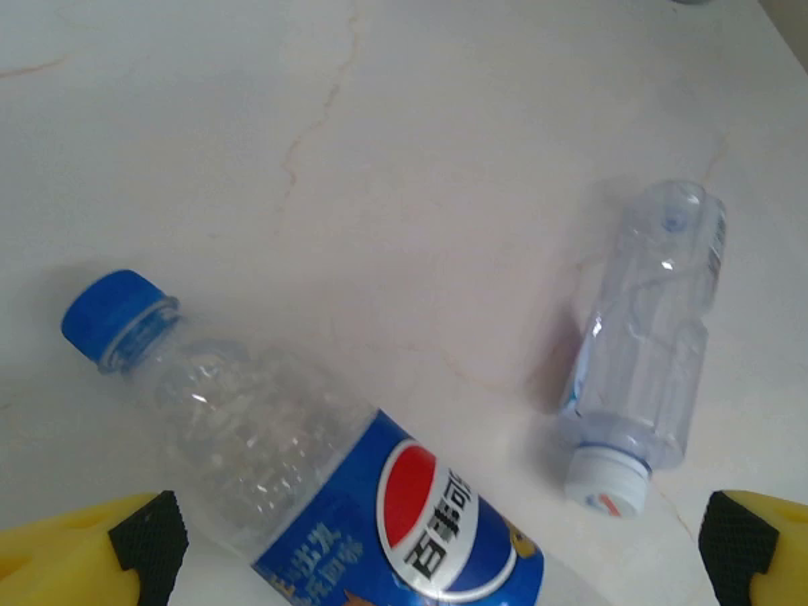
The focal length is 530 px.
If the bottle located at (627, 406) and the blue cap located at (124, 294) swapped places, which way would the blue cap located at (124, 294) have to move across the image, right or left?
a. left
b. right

b

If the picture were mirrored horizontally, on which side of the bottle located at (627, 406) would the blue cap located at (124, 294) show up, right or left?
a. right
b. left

a

